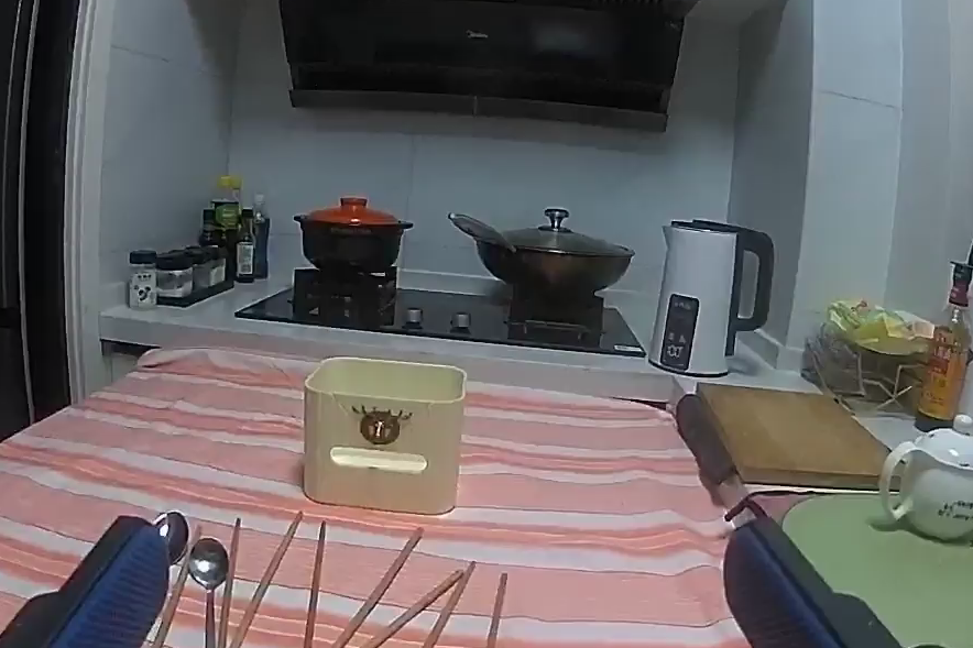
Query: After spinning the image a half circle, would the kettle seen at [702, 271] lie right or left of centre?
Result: left
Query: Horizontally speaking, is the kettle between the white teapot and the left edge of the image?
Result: yes
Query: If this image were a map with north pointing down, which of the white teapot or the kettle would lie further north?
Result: the white teapot
